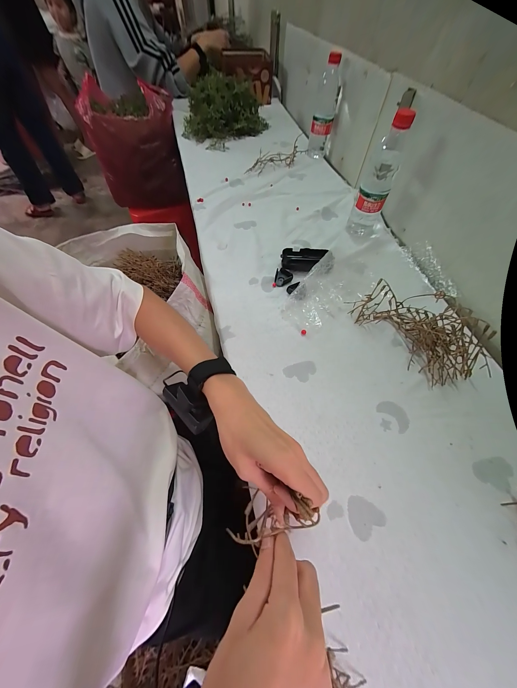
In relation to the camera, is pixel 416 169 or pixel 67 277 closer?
pixel 67 277

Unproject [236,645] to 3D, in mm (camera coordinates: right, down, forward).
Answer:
(-16, 212, 160)

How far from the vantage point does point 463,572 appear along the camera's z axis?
26.6cm

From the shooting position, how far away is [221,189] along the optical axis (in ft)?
2.267

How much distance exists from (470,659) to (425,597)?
54 millimetres

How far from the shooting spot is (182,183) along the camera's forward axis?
102.5cm

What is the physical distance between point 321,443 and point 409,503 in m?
0.129

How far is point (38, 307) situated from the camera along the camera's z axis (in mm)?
226

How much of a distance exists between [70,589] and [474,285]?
0.707 m

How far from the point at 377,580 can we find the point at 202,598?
0.281 m

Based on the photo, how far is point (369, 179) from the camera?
0.486 meters

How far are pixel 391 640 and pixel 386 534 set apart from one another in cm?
8.8

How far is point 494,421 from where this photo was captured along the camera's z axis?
350 mm

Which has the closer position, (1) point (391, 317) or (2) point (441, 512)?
(2) point (441, 512)

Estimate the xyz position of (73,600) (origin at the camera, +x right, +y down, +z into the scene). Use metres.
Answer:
(-0.160, 0.222, 0.197)

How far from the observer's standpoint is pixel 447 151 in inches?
16.98

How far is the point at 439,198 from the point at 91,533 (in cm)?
77.2

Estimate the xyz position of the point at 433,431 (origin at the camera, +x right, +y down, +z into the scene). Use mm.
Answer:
(262, 131, 342)

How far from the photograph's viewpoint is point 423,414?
13.93 inches

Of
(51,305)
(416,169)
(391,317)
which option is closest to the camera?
(51,305)

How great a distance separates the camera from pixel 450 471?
31.8cm

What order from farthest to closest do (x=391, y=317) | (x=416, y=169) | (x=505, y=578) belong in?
1. (x=416, y=169)
2. (x=391, y=317)
3. (x=505, y=578)

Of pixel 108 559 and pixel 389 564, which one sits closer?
pixel 108 559
